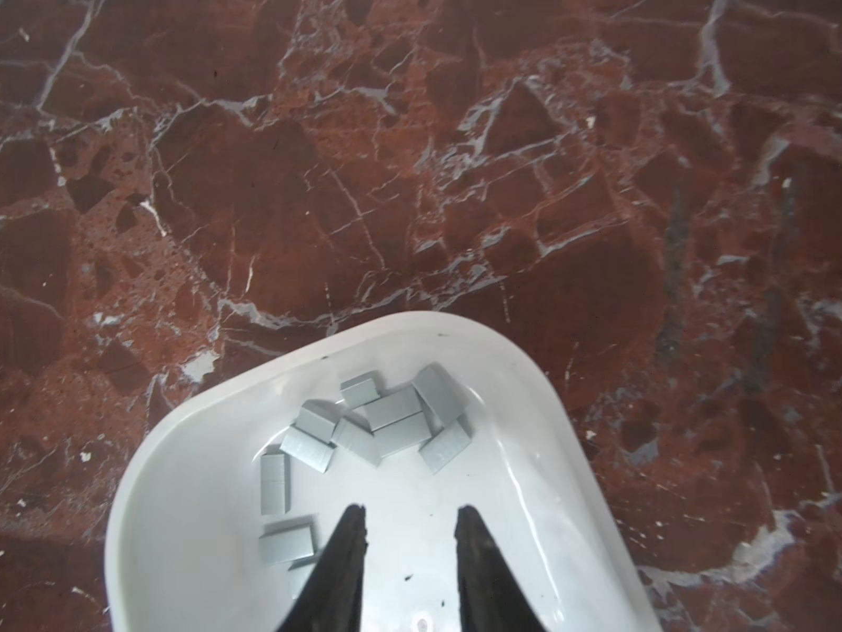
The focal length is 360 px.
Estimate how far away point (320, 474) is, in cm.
18.0
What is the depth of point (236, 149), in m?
0.216
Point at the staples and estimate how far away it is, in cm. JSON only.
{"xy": [383, 422], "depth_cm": 17.7}
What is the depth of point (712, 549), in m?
0.163
